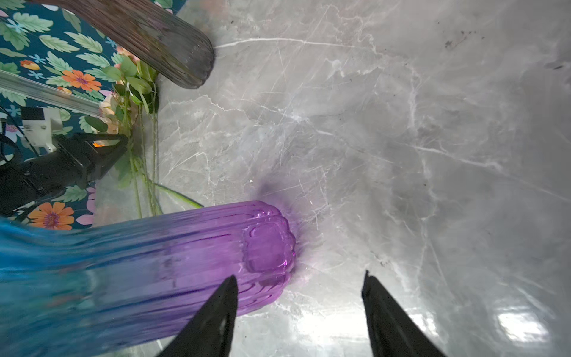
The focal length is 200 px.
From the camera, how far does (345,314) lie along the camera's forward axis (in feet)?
0.622

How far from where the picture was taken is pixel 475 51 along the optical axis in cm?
16.7

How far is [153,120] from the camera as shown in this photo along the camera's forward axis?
47.6 cm

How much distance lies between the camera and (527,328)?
0.426 feet

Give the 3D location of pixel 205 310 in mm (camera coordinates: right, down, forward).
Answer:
(-31, 45, 70)

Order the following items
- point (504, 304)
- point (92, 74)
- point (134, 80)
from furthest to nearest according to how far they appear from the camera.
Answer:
point (92, 74), point (134, 80), point (504, 304)

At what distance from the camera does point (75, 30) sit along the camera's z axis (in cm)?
51.4

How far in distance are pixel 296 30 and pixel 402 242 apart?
27.7 cm

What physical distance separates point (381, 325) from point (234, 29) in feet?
1.406

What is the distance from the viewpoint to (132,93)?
458 mm

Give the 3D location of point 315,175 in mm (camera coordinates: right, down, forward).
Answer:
(25, 2, 228)

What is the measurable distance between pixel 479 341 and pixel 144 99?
61.6 centimetres

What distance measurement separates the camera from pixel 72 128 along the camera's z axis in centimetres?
66.9

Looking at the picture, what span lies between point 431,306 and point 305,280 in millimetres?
112

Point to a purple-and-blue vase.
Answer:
[185,247]

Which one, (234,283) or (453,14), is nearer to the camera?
(234,283)

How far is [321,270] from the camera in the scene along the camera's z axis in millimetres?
208

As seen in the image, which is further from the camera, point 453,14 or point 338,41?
point 338,41
